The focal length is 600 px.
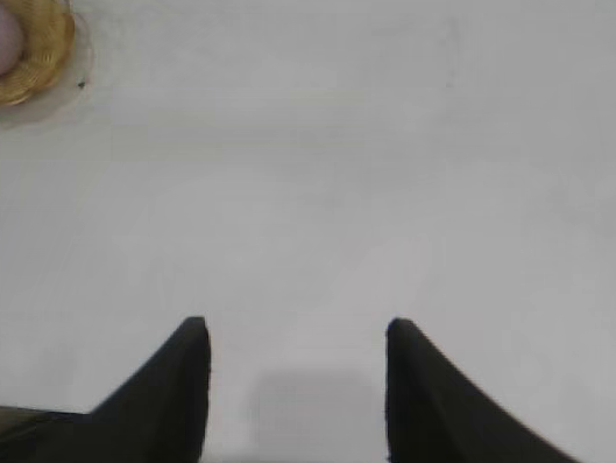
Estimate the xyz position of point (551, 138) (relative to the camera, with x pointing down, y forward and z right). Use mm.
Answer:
(-65, 415, 168)

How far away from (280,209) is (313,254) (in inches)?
1.53

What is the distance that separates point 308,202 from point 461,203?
10.3 centimetres

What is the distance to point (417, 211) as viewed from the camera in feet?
1.315

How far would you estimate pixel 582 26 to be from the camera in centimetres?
44.0

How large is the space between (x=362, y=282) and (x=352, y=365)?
0.052 m

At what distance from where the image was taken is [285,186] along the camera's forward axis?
0.406 metres

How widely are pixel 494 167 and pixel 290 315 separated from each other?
0.171 metres

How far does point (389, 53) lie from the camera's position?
0.435 metres

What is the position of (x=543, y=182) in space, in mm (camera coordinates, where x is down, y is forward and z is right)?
(-33, 406, 159)

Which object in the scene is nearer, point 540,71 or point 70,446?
point 70,446

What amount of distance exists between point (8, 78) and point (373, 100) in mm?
257

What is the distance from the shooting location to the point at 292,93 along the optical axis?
42.6cm

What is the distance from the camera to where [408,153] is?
1.354ft

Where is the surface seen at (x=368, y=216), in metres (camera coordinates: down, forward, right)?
(-0.010, 0.400, 0.041)

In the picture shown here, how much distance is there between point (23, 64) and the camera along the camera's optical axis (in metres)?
0.420

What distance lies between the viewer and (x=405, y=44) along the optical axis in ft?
1.432

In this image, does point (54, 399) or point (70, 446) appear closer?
point (70, 446)

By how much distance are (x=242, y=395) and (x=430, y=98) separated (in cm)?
23.9

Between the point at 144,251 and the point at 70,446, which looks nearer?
the point at 70,446

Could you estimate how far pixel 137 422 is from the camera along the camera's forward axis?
82mm
